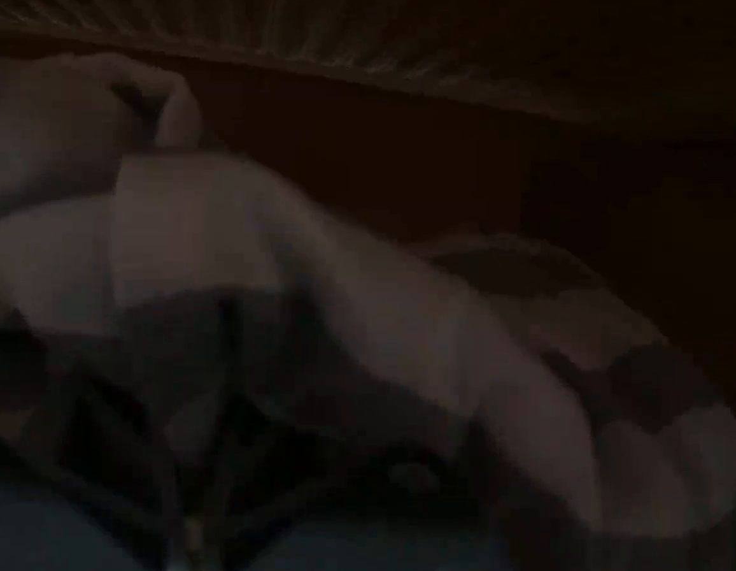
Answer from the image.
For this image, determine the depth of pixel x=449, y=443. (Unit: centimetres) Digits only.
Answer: 9.0
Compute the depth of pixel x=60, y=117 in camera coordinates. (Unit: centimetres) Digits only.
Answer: 7.3
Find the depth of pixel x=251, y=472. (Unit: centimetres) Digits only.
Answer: 8.0
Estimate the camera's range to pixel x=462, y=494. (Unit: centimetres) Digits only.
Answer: 7.7
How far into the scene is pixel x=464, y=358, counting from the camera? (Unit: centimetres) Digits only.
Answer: 8.6
